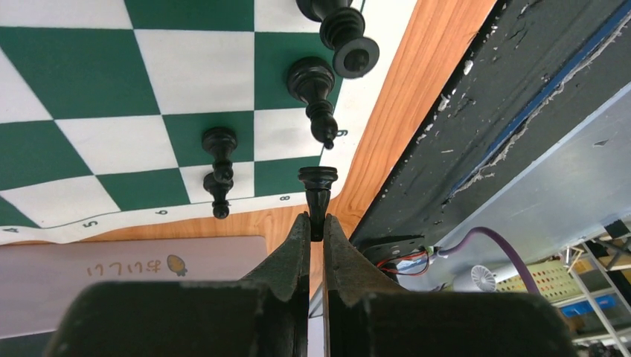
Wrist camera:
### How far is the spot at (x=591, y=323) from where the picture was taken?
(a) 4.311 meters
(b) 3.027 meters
b

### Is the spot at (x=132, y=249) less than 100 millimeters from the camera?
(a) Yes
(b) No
b

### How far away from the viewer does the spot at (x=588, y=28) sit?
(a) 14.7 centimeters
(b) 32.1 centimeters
a

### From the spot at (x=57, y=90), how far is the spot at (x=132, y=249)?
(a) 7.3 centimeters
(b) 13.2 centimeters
b

